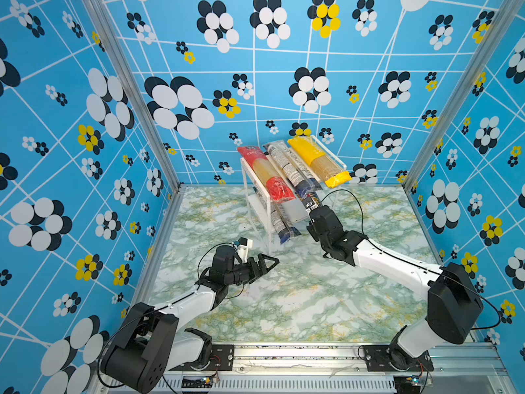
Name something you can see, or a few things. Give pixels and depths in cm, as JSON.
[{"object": "clear blue spaghetti bag", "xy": [280, 153], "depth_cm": 81.3}, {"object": "red spaghetti bag", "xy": [279, 190], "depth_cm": 68.3}, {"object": "clear dark spaghetti bag", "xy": [282, 221], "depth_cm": 84.6}, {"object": "yellow spaghetti bag", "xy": [324, 163], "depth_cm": 78.0}, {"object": "white metal two-tier shelf", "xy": [257, 206], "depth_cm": 89.3}]
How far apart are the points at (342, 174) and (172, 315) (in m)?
0.582
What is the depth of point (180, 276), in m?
0.924
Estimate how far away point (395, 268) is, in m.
0.514
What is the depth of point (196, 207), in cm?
114.2
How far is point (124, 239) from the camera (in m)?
0.870
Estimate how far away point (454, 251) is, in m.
0.940
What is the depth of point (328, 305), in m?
0.857
